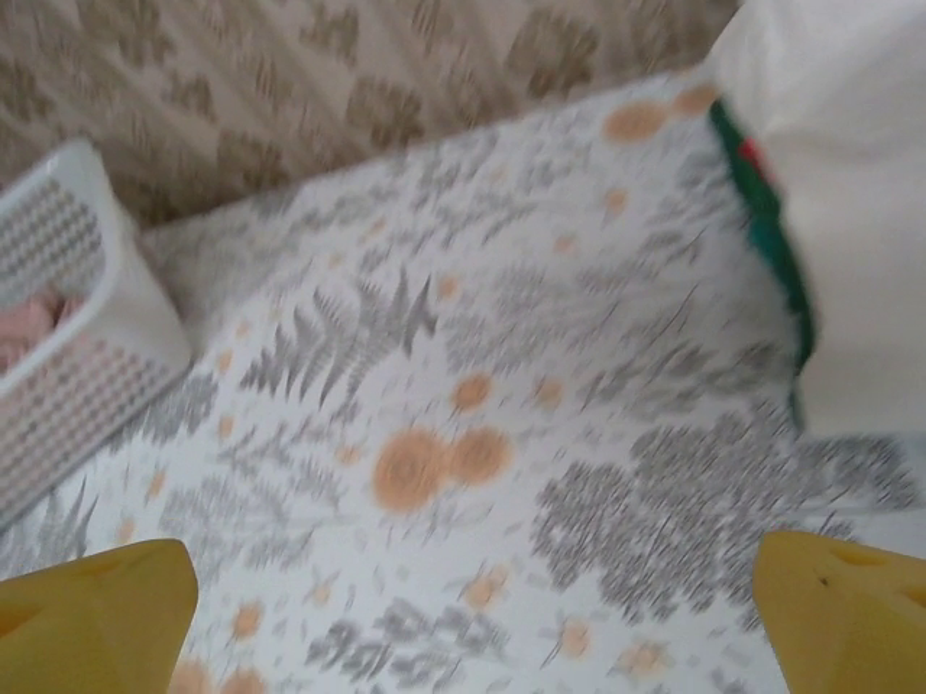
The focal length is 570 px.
The separation between the fingertips and the green tee at (766, 217) measures 24.9 centimetres.
You point straight at the cream tee at (854, 174) after moving 12.2 centimetres to the right and 4.7 centimetres up.
To line the gripper up with the basket at (74, 333), it needs to move 23.2 centimetres to the left.
Ignoring sideways offset, the cream tee at (854, 174) is ahead of the fingertips along the approach axis by 11.2 centimetres.
